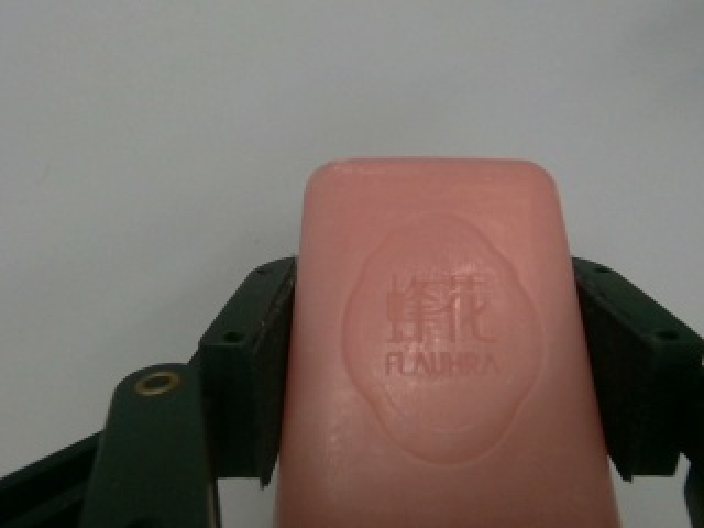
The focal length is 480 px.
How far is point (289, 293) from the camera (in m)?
0.080
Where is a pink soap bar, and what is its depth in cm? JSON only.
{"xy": [441, 434], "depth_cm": 6.4}
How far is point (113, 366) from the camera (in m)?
0.131
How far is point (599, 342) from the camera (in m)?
0.074
